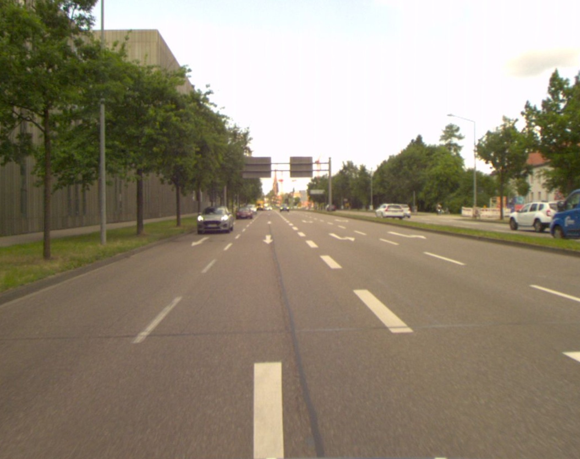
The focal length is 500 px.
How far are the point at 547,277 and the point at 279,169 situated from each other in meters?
62.4

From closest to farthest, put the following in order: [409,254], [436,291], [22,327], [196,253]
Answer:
[22,327], [436,291], [409,254], [196,253]

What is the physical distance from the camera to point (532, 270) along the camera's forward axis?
1106 centimetres

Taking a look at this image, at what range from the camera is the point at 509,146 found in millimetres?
42379

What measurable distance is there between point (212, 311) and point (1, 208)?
1994 cm

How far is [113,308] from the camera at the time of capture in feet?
27.4

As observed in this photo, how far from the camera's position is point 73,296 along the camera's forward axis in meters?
9.72

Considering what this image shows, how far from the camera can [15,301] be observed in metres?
8.77

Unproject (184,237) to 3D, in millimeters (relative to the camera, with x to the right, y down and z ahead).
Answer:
(-5569, 398, 25740)

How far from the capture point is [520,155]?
1631 inches

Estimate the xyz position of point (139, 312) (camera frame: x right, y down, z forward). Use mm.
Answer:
(-2428, 1321, 7979)

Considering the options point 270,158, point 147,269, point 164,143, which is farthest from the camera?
point 270,158

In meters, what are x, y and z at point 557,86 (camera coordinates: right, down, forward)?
(17.80, -9.58, 33.89)

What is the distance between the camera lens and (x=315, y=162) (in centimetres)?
7020

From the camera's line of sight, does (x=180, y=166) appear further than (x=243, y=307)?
Yes

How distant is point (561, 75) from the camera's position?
3428cm

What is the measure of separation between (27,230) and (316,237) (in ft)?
50.1

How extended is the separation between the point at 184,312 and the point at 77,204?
1089 inches

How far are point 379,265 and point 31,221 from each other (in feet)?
68.8

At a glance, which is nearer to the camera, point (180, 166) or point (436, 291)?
point (436, 291)

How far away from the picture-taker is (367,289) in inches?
369

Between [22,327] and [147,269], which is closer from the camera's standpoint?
[22,327]

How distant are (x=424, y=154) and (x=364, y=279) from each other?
65.4 meters
